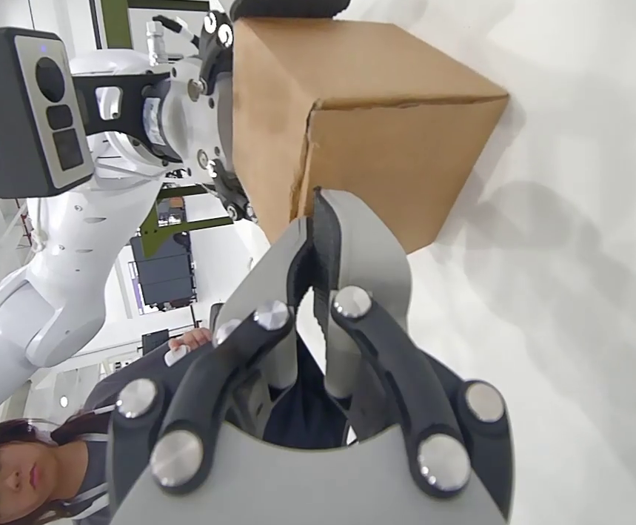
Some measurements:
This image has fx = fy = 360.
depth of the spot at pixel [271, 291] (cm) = 9.6
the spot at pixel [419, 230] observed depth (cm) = 16.2
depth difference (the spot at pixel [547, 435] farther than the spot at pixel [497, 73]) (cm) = 2.6
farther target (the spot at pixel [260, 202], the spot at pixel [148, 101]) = spot at pixel [148, 101]
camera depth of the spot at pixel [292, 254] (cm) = 10.7
